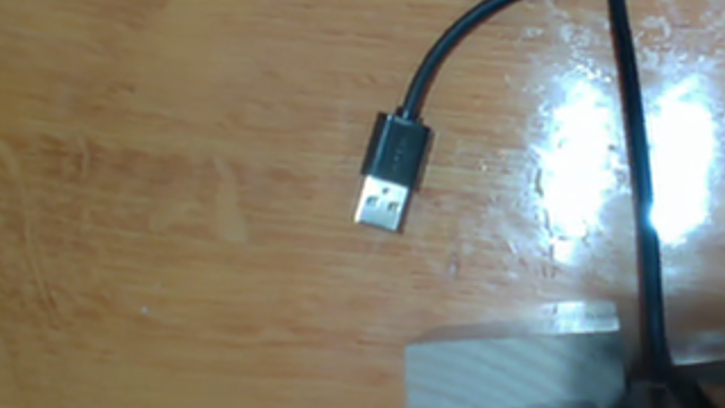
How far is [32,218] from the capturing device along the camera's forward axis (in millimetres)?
308

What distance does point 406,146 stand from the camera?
10.70 inches

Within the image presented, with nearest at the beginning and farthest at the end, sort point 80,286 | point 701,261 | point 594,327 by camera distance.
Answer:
point 594,327, point 701,261, point 80,286

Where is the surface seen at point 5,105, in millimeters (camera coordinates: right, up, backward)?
(-101, 28, -311)

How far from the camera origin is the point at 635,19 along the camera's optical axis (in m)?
0.267

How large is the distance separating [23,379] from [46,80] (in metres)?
0.085

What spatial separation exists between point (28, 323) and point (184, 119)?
7.2cm

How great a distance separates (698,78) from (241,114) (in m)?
0.126

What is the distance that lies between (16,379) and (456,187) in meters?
0.135

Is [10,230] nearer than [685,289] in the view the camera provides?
No

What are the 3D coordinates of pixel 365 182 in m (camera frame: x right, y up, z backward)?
(0.001, 0.006, -0.278)

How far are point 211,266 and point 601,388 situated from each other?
12.2 centimetres

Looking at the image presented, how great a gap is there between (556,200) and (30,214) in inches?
5.88

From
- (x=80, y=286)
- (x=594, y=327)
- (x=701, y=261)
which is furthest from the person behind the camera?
(x=80, y=286)

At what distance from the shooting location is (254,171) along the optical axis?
292mm

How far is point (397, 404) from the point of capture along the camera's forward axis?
0.915ft

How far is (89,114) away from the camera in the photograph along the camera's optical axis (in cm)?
30.5

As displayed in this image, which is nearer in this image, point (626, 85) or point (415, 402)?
point (415, 402)

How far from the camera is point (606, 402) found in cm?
21.8

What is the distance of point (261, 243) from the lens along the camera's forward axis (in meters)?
0.290

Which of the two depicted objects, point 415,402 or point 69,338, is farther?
point 69,338

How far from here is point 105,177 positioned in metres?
0.303

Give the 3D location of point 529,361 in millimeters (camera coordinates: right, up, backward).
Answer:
(36, -34, -222)
